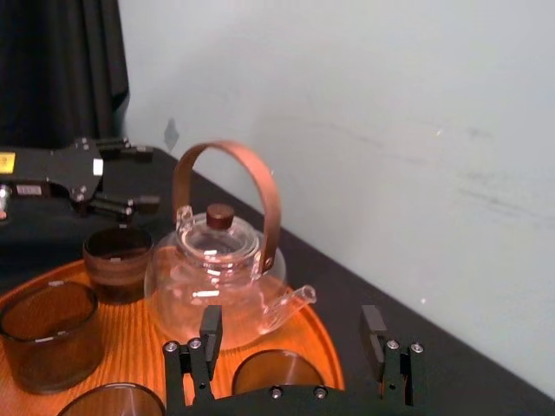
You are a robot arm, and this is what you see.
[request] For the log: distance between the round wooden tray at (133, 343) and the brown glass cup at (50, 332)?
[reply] roughly 73 millimeters
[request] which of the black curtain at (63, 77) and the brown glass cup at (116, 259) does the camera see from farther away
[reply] the black curtain
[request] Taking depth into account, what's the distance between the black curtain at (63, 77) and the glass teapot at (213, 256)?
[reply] roughly 813 millimeters
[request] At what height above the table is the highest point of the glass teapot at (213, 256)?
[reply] roughly 177 millimeters
